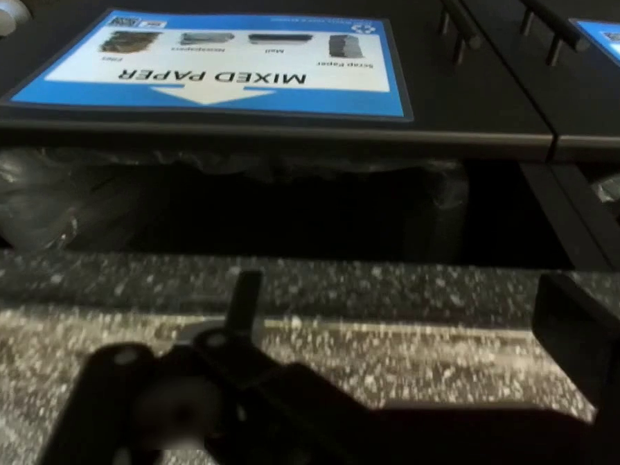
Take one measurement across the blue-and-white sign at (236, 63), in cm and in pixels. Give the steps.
Real size: about 28.5 cm
Edges: (60, 57), (397, 69)
Size in the image = sqrt((397 - 60)^2 + (69 - 57)^2) = 337 px
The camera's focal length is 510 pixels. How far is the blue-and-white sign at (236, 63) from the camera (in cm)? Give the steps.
Depth = focal length * real size / size in the image = 510 * 28.5 / 337 = 43.1 cm
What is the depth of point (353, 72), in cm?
41.3
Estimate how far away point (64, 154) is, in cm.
38.5
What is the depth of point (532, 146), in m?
0.340
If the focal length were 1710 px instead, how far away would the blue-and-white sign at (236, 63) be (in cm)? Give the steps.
Depth = focal length * real size / size in the image = 1710 * 28.5 / 337 = 144.6 cm
